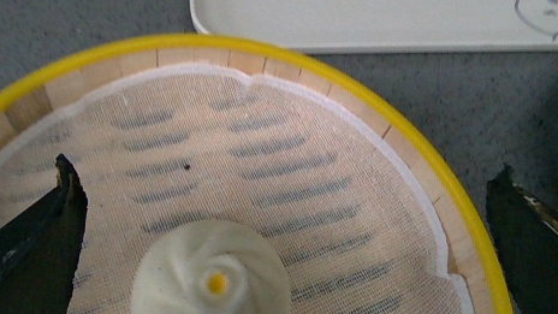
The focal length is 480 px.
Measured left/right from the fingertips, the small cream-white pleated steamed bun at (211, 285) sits 2 centimeters to the left.
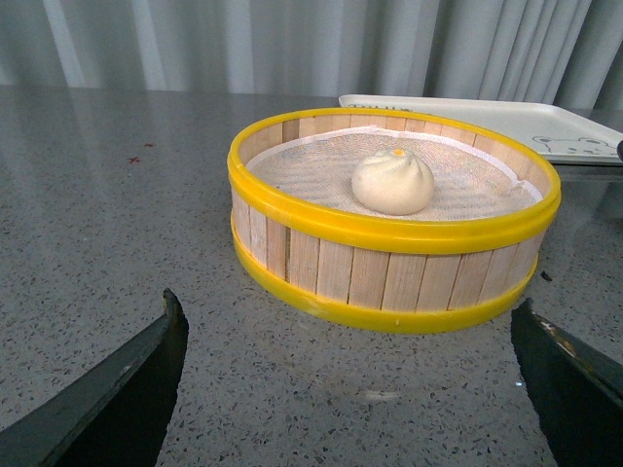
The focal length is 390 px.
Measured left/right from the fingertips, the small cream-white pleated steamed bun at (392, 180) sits 4 centimeters to the right.
